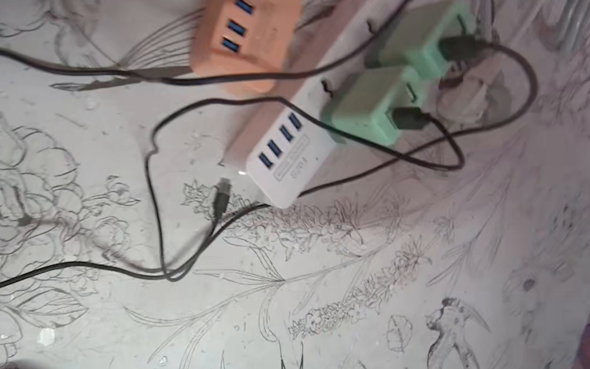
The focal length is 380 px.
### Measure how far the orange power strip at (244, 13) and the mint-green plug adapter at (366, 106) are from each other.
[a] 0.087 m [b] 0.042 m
a

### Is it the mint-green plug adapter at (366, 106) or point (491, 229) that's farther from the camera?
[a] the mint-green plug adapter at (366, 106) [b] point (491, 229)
b

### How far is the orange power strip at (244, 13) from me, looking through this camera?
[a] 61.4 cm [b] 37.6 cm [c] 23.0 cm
c

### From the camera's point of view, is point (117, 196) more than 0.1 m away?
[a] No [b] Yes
b

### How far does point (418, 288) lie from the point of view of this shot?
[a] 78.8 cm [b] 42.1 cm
b

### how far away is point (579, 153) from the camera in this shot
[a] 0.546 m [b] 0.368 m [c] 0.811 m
a

